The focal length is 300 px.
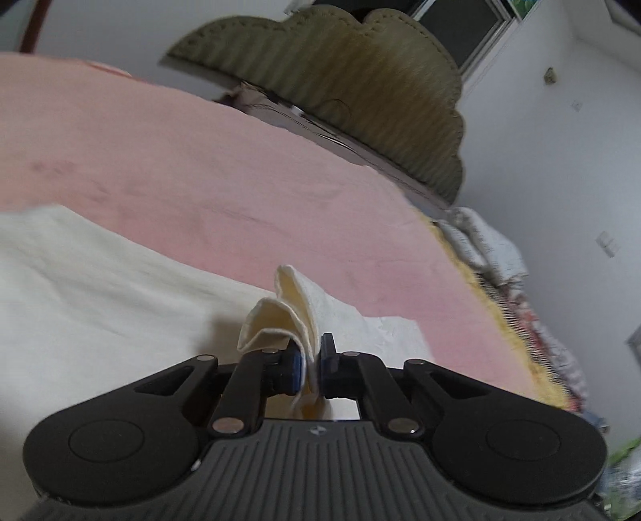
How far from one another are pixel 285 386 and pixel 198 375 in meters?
0.030

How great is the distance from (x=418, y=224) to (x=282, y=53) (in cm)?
100.1

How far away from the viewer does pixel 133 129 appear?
0.297 m

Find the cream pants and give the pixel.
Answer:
[100, 289]

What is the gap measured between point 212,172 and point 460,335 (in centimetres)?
43.4

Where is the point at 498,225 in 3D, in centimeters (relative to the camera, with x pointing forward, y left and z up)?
(181.4, -128.3, 32.8)

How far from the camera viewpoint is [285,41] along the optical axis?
102.8 cm

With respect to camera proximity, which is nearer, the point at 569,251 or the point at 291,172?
the point at 291,172

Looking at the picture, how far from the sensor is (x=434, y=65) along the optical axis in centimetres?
127.4

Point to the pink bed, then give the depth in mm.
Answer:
[240, 168], 390 mm

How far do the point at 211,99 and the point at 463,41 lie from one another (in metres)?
1.517

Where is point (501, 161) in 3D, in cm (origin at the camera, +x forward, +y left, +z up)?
(181.5, -138.4, 82.4)

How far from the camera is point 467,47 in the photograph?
1285 millimetres

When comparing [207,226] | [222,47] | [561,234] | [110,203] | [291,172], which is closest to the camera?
[110,203]

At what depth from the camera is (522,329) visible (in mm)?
792

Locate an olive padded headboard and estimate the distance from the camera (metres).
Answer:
(360, 92), 1.305 metres

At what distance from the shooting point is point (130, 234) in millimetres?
208

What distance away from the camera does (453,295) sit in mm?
531

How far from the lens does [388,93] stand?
4.420 feet
